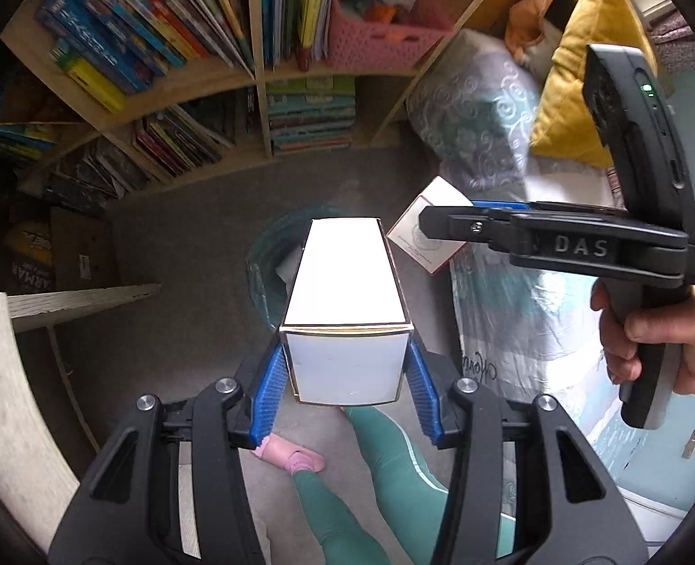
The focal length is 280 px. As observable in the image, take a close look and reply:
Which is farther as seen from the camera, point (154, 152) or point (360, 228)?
point (154, 152)

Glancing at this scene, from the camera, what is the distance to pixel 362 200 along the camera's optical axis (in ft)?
2.533

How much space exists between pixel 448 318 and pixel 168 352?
0.844 metres

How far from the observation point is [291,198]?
2.384 ft

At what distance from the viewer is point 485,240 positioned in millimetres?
116

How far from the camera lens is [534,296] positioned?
42.5 centimetres

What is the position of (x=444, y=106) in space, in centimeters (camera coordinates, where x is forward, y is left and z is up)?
(48.4, -20.8, 37.2)

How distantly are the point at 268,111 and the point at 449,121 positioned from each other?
1.266ft

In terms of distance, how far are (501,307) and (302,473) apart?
62.1cm

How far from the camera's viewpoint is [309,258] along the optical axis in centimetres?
14.0

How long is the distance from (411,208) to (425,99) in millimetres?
551

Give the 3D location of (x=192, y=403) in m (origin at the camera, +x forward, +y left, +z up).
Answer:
(0.074, 0.049, -0.040)

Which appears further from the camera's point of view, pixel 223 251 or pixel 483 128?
pixel 223 251

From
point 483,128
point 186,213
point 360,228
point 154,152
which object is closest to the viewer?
point 360,228

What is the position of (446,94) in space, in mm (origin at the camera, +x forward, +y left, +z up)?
(465, -210, 394)

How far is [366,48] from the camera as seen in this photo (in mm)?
305

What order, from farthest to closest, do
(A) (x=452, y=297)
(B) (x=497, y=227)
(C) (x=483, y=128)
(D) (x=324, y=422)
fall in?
1. (A) (x=452, y=297)
2. (D) (x=324, y=422)
3. (C) (x=483, y=128)
4. (B) (x=497, y=227)

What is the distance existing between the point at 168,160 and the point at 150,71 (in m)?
0.291

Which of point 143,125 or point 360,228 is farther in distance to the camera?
point 143,125

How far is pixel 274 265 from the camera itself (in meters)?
0.621

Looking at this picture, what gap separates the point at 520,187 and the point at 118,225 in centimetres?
99.7

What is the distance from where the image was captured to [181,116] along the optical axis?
0.434 metres

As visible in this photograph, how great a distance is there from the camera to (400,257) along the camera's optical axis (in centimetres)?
80.5
